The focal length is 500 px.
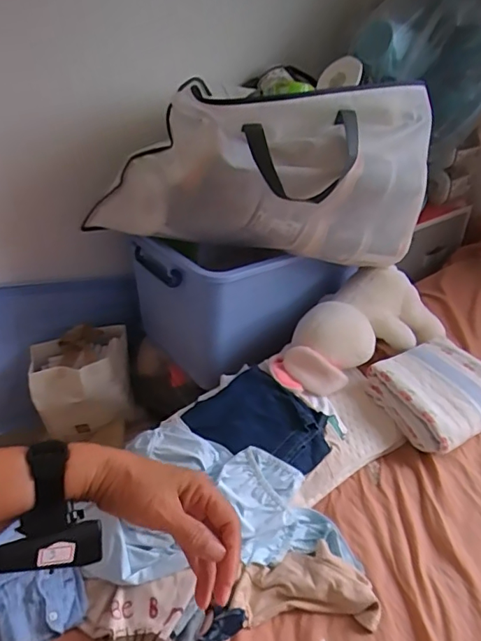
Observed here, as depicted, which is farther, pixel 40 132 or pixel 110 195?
pixel 110 195

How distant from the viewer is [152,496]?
36.7 centimetres

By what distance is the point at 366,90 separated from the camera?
869 mm

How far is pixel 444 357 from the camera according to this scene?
3.143ft

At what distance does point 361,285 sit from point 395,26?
21.98 inches

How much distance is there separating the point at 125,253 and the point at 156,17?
18.98 inches

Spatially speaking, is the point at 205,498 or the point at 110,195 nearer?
the point at 205,498

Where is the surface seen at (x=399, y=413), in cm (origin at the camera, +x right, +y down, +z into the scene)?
(27.8, 16.2, 87.5)

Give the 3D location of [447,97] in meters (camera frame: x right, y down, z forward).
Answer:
(0.459, -0.496, 1.110)

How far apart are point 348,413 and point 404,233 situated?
366 mm

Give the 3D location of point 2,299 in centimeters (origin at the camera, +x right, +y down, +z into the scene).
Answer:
(-49.8, -4.3, 104.7)

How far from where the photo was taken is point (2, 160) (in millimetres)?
754

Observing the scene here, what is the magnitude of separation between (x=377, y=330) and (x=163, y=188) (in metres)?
0.496

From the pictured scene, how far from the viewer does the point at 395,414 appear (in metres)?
0.901

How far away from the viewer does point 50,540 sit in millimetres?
344

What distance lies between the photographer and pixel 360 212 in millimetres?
889

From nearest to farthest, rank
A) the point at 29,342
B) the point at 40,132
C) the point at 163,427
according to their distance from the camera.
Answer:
the point at 40,132
the point at 163,427
the point at 29,342

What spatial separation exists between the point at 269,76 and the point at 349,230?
1.679 feet

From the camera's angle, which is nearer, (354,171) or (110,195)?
(354,171)

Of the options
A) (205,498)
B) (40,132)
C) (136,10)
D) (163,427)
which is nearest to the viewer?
(205,498)

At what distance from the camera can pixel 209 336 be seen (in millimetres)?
1072

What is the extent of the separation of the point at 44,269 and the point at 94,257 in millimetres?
105

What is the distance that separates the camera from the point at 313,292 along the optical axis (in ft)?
3.543
